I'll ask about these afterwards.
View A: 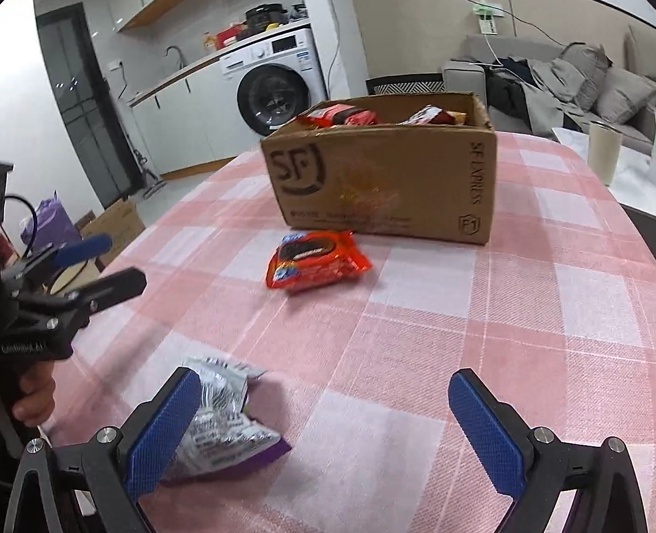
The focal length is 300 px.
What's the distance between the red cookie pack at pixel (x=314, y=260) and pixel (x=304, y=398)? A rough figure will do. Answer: Approximately 11 cm.
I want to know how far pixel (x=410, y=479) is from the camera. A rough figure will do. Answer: 13 cm.
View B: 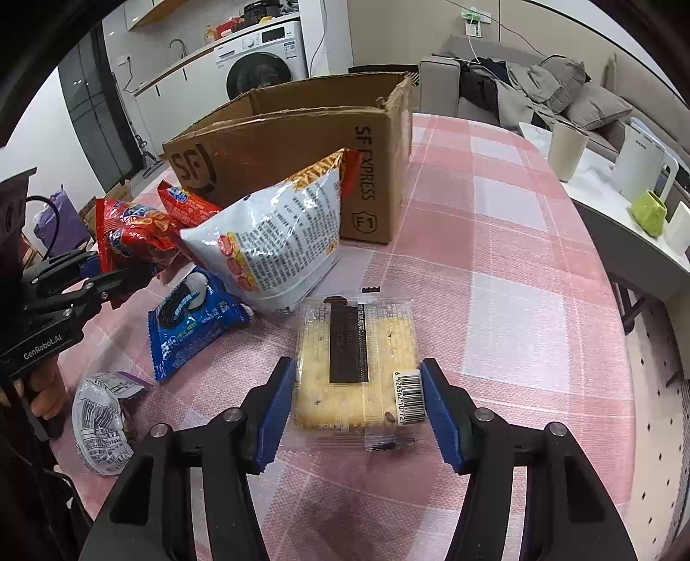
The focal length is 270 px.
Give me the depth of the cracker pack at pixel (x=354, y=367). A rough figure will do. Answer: Approximately 13 cm.
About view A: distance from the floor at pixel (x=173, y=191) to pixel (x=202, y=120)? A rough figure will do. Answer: I'd say 78 cm.
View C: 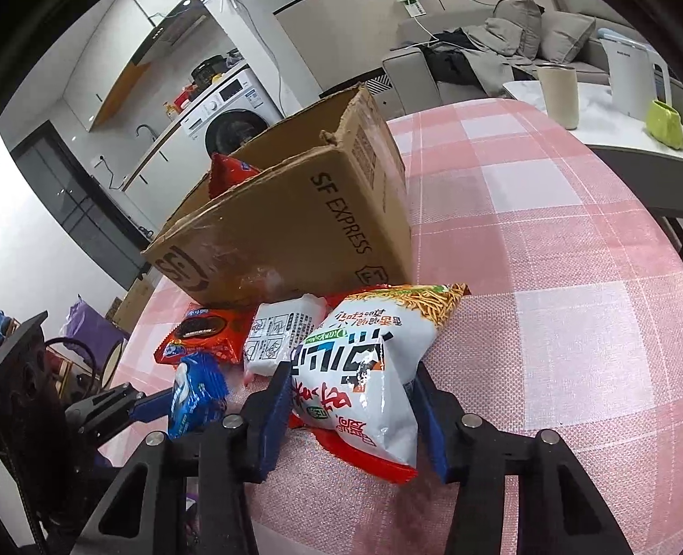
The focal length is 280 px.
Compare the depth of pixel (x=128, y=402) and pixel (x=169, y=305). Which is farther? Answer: Pixel (x=169, y=305) is further away.
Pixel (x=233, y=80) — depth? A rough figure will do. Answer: I'd estimate 149 cm.
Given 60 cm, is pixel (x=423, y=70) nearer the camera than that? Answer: no
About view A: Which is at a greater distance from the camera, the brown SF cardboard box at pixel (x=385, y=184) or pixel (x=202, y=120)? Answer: Pixel (x=202, y=120) is the more distant one.
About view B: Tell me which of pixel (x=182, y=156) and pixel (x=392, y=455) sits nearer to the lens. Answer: Pixel (x=392, y=455) is in front.
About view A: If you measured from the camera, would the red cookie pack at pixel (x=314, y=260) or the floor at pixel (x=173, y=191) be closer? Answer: The red cookie pack, I think.
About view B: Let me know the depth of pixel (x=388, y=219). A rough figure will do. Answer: The depth is 19 cm.
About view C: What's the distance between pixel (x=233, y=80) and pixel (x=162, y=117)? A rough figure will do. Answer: Close to 179 cm.
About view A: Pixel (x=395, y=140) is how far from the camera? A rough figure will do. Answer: Pixel (x=395, y=140) sits about 23 cm away.
